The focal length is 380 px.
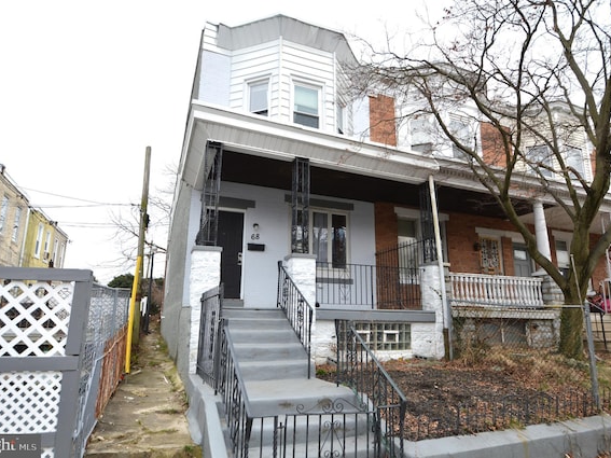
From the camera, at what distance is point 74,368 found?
3278 mm

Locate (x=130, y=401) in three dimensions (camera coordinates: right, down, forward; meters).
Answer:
(-2.64, 2.61, 5.87)

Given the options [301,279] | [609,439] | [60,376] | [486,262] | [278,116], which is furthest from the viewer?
[486,262]

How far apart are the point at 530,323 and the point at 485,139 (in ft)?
16.1

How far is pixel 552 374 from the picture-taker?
6463mm

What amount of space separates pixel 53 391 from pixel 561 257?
15.9 metres

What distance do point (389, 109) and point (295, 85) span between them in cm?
333

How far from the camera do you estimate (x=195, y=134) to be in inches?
294

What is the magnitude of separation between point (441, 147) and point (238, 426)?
9430 millimetres

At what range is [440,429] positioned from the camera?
4.13 m

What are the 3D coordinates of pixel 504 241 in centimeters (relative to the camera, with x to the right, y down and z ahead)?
(671, 43, 1282)

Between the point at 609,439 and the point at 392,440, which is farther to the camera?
the point at 609,439

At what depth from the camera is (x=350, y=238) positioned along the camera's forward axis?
10.5 metres

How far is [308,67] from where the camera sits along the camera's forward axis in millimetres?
10069

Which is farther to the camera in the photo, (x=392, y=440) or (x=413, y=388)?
(x=413, y=388)

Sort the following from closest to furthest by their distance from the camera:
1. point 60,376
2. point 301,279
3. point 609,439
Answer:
point 60,376
point 609,439
point 301,279

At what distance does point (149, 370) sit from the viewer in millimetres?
8509

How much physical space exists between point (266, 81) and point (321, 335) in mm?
6534

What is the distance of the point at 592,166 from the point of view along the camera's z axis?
14.3 metres

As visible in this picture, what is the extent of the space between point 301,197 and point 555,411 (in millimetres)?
5802

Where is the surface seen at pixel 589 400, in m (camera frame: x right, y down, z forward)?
(4.05, 2.43, 5.40)

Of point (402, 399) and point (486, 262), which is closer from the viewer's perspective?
point (402, 399)

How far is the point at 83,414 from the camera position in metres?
3.69
